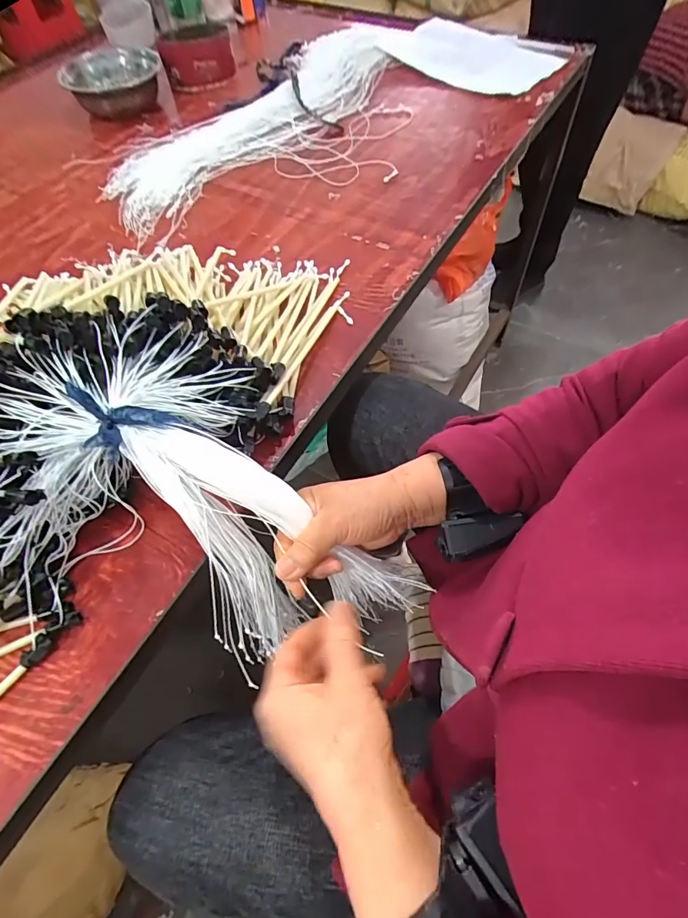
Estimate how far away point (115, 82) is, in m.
0.69
